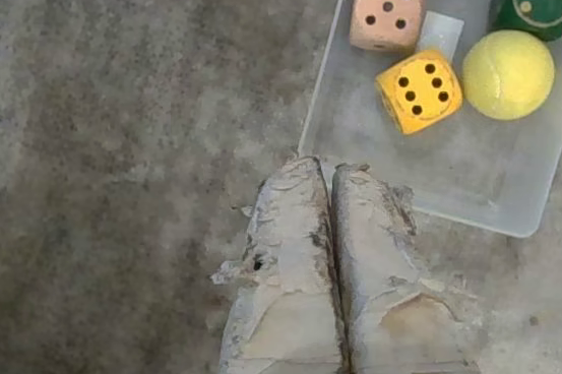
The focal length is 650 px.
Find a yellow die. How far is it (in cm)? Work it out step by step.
Location: (419, 86)
Edges: (387, 108), (454, 73)
Span in the image = sqrt((454 - 387)^2 + (108 - 73)^2) = 76 px
Real span ≈ 5.4 cm
Distance = focal length * real span / span in the image = 650 * 5.4 / 76 = 46.2 cm
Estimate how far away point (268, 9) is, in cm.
53.1
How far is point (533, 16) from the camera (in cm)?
46.3
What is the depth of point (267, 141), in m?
0.547
